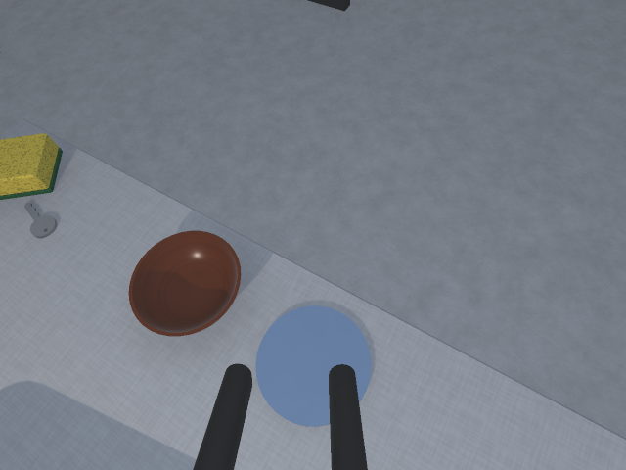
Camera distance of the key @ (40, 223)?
392 millimetres.
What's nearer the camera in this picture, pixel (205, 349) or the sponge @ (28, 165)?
Pixel (205, 349).
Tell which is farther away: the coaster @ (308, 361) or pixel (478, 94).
Pixel (478, 94).
